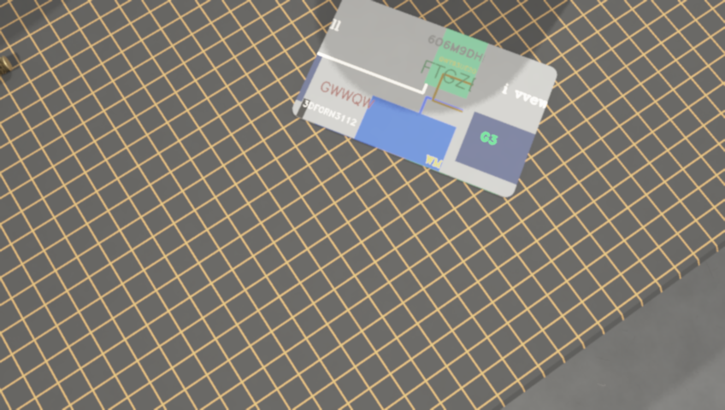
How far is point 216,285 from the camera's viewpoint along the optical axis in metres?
0.231

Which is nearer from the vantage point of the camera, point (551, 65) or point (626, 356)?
point (551, 65)

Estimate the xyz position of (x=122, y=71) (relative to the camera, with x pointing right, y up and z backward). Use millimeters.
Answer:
(-90, 50, -250)

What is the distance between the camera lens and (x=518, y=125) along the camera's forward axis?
0.244 meters

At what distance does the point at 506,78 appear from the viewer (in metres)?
0.248

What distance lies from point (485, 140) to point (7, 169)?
0.568 feet

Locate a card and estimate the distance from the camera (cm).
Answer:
(427, 95), 24.7 cm

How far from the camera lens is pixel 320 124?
244mm

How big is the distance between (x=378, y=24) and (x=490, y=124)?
57 millimetres

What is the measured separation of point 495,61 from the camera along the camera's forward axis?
0.250 metres

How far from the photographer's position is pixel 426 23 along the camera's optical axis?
0.832ft

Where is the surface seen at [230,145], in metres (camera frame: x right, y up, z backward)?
(-0.048, 0.022, -0.243)

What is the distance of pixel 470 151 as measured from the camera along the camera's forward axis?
24.2cm

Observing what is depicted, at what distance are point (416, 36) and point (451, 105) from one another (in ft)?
0.100

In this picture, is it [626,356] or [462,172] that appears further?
[626,356]

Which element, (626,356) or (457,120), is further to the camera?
(626,356)

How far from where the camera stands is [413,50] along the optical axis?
0.251 metres
